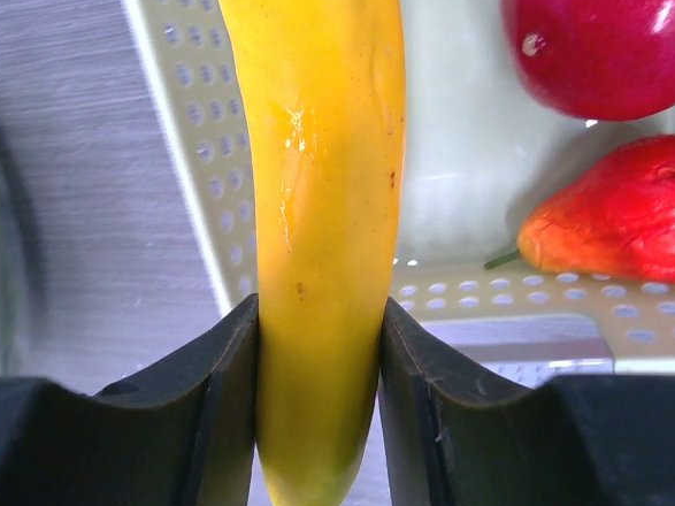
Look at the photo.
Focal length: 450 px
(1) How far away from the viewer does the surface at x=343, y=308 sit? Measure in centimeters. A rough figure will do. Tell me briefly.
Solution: The range from the camera to the surface at x=343, y=308 is 11 centimeters.
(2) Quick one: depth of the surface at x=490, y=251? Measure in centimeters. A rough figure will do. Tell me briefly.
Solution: The surface at x=490, y=251 lies at roughly 23 centimeters from the camera.
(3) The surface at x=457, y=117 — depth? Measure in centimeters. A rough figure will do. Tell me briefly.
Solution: From the viewpoint of this photo, the surface at x=457, y=117 is 21 centimeters away.
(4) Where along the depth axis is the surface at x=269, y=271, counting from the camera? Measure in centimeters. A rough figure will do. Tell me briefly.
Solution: Along the camera's viewing axis, the surface at x=269, y=271 is 11 centimeters out.
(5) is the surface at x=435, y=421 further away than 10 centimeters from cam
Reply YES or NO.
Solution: NO
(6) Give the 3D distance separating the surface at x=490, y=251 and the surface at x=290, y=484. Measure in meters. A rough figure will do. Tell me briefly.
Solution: The Euclidean distance from the surface at x=490, y=251 to the surface at x=290, y=484 measures 0.16 meters.
